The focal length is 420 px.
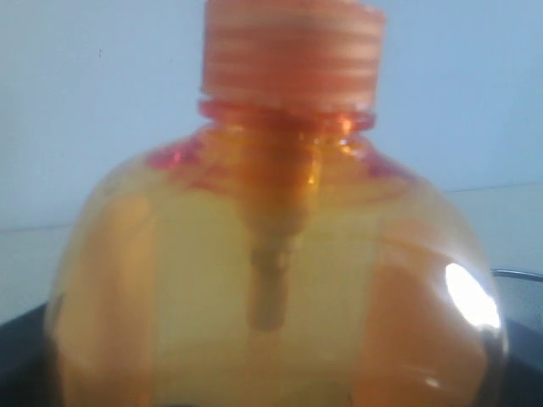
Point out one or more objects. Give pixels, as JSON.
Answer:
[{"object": "bottle", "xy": [280, 281]}]

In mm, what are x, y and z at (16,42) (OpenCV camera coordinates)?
(-220, -123, 367)

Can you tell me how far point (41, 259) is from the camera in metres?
0.40

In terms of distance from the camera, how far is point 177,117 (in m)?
0.43

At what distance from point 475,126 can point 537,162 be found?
0.421 feet

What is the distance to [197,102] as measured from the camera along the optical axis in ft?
1.40

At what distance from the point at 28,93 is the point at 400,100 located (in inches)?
15.00

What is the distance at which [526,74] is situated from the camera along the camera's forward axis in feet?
1.65

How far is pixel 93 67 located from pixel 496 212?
0.47 meters

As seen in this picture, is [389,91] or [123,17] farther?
[389,91]

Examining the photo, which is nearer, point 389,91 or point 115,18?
point 115,18

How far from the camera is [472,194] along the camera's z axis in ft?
1.79

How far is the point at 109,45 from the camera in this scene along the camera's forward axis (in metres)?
0.38

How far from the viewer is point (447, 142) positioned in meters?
0.52

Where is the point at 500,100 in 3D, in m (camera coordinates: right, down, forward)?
(0.279, -0.102, 0.512)

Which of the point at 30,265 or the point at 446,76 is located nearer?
the point at 30,265

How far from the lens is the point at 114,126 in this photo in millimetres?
416

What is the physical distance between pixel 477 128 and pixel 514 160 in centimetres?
8.7
